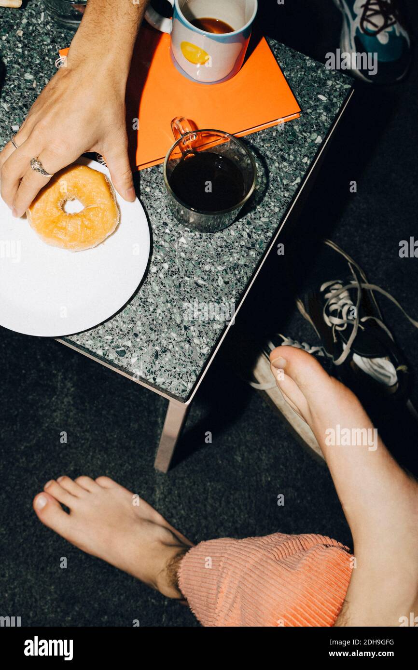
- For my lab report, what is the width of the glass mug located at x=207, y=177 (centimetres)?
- 11.9 cm
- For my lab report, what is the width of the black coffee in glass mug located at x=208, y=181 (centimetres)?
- 7.5 cm
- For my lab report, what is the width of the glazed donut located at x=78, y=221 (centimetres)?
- 8.4 cm
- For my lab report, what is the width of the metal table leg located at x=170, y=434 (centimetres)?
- 2.2 cm
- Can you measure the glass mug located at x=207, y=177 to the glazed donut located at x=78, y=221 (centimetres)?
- 13.6 cm
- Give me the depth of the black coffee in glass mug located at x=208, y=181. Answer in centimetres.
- 63.1 cm
